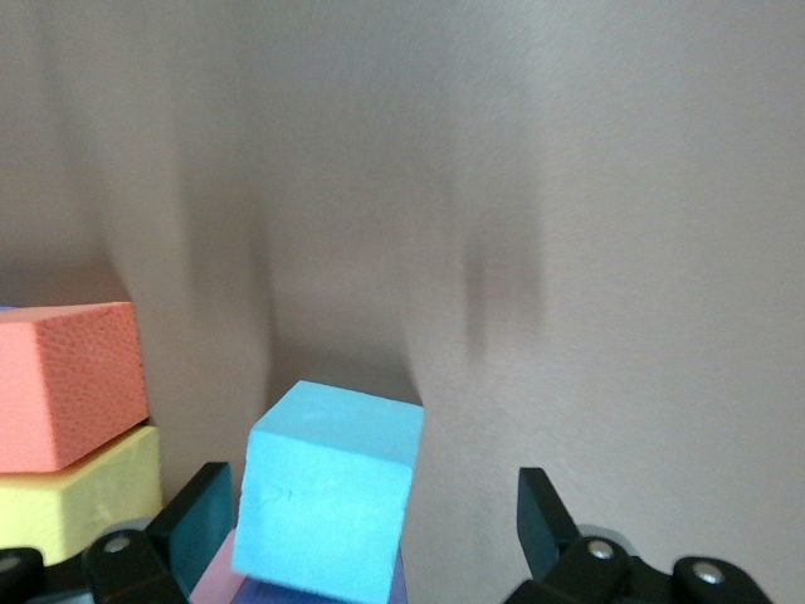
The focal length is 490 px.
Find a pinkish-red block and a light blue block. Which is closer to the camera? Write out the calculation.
Pinkish-red block: pixel (71, 364), depth ≈ 19.5 cm
Light blue block: pixel (331, 453), depth ≈ 15.4 cm
Comparison: 15.4 < 19.5
Answer: light blue block
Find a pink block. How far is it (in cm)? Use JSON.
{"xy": [219, 584], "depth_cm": 20.8}
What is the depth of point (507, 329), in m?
0.22
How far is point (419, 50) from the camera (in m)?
0.20
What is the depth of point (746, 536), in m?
0.22
